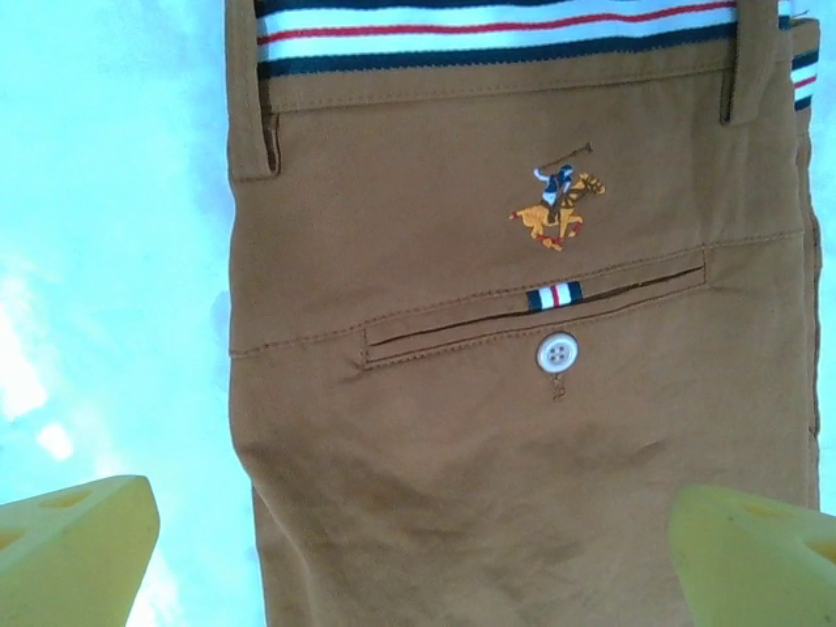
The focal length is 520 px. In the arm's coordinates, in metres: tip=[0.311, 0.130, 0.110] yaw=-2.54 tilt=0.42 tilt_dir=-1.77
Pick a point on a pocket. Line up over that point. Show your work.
Pocket: at (408, 338)
Going straight down, the gripper lands at: (342, 385)
Offset right in the picture ≈ 0.022 m
Offset up in the picture ≈ 0.015 m
Picture right, in the arm's axes = (cos(yaw), sin(yaw)) = (cos(-2.54), sin(-2.54)) = (-0.824, -0.566)
Picture up, in the arm's axes = (-sin(yaw), cos(yaw)) = (0.566, -0.824)
Move = offset right × picture right + offset up × picture up = 0.022 × (-0.824, -0.566) + 0.015 × (0.566, -0.824) = (-0.010, -0.025) m
New position = tip + move = (0.311, 0.130) + (-0.010, -0.025) = (0.301, 0.105) m
Distance to move = √((-0.010)² + (-0.025)²) = 0.027 m
Already lined up (within 0.02 m)? 0.027 ≥ 0.02, so no
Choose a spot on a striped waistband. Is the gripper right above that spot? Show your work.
Striped waistband: at (306, 38)
Going straight down, the gripper lands at: (342, 385)
Offset right in the picture ≈ -0.009 m
Offset up in the picture ≈ 0.102 m
Picture right, in the arm's axes = (cos(yaw), sin(yaw)) = (cos(-2.54), sin(-2.54)) = (-0.824, -0.566)
Picture up, in the arm's axes = (-sin(yaw), cos(yaw)) = (0.566, -0.824)
Move = offset right × picture right + offset up × picture up = -0.009 × (-0.824, -0.566) + 0.102 × (0.566, -0.824) = (0.065, -0.079) m
New position = tip + move = (0.311, 0.130) + (0.065, -0.079) = (0.376, 0.051) m
Distance to move = √(0.065² + (-0.079)²) = 0.102 m
Lined up (within 0.02 m)? 0.102 ≥ 0.02, so no
